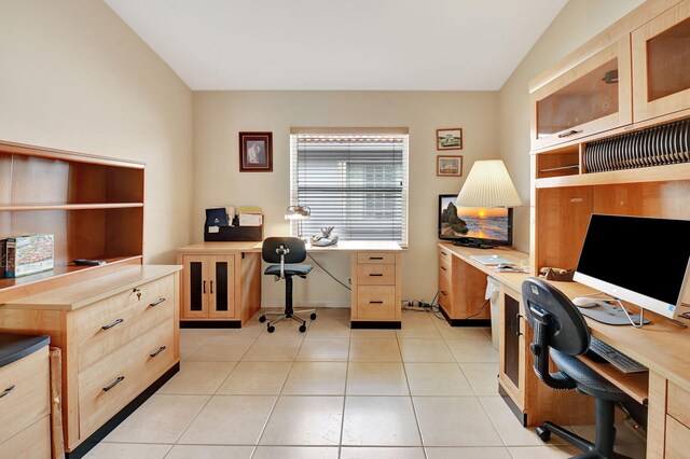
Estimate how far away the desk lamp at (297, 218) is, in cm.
363.0
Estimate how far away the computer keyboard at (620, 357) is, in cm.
135.1
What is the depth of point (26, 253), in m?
1.83
